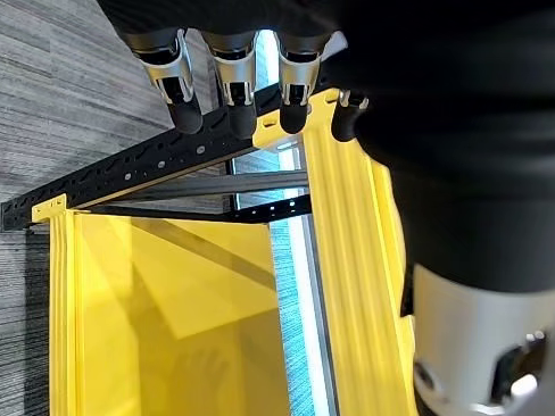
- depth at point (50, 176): 561 mm.
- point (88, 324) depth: 398 mm.
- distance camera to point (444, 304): 67 mm.
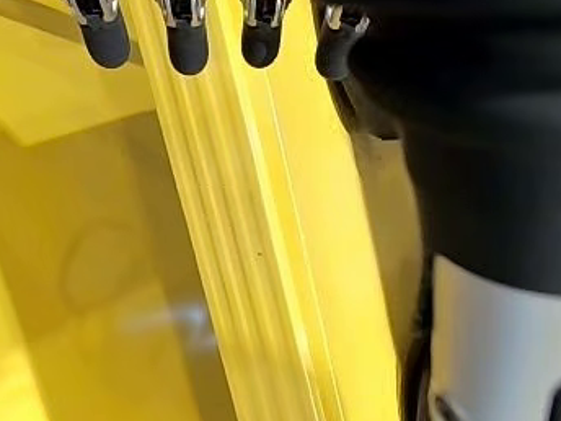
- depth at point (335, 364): 244 mm.
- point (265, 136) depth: 209 mm.
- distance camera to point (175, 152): 217 mm.
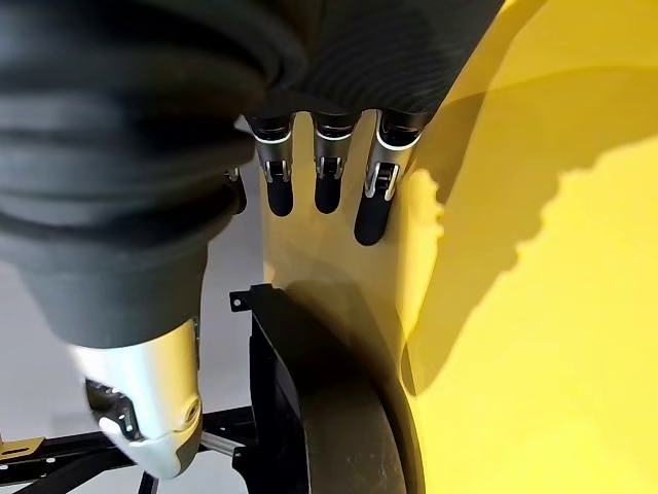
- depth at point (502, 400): 89 mm.
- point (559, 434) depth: 75 mm.
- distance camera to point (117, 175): 43 mm.
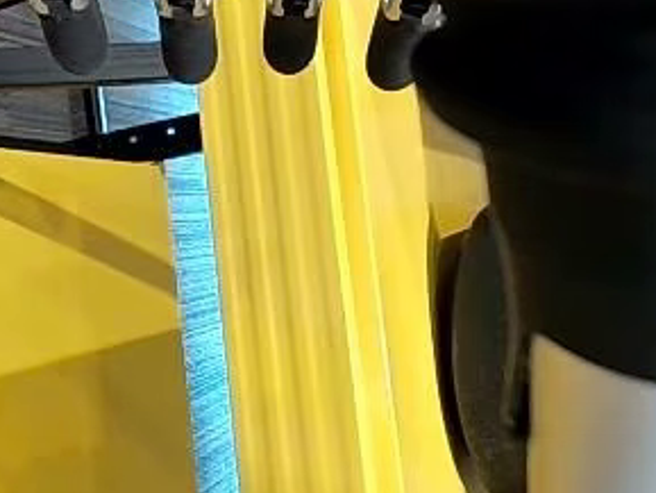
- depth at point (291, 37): 166 mm.
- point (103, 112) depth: 822 mm.
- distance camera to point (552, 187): 60 mm.
